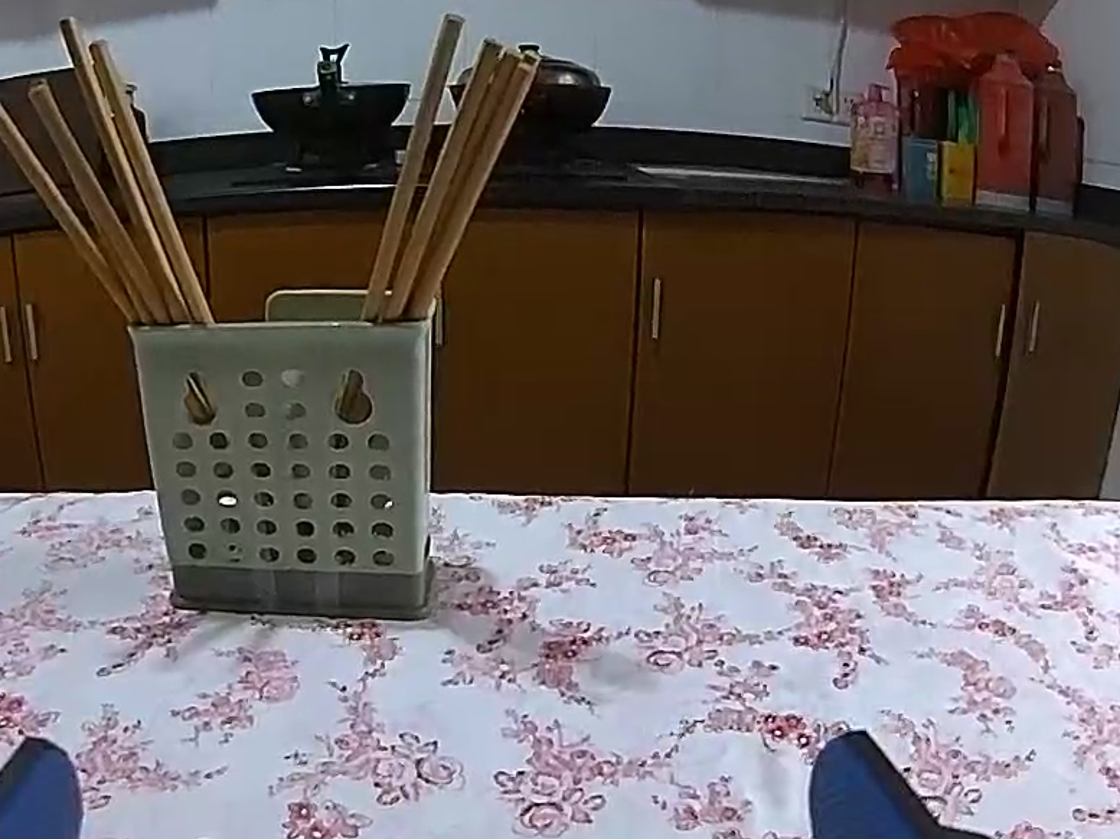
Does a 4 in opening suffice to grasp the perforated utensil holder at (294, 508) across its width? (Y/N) N
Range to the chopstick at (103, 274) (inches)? 13.9
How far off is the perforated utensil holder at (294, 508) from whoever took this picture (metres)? 0.406
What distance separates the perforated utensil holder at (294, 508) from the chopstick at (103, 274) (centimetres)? 13.8
